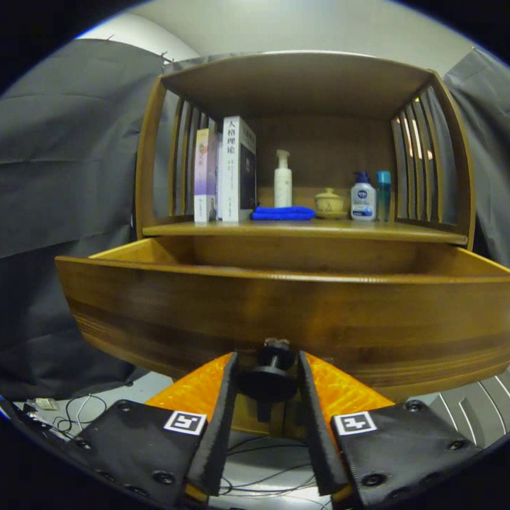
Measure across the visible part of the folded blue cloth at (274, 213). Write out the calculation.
Real size ≈ 13.8 cm
Opposite edges: (252, 213), (315, 213)
Size in the image = 315 - 252 = 63 px
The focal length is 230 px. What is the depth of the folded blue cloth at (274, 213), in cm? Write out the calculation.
Distance = focal length * real size / size in the image = 230 * 13.8 / 63 = 50.4 cm
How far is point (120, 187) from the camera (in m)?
0.748
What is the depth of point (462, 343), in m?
0.135
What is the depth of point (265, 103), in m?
0.483
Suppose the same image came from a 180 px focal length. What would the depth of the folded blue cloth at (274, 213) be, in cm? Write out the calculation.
Distance = focal length * real size / size in the image = 180 * 13.8 / 63 = 39.4 cm
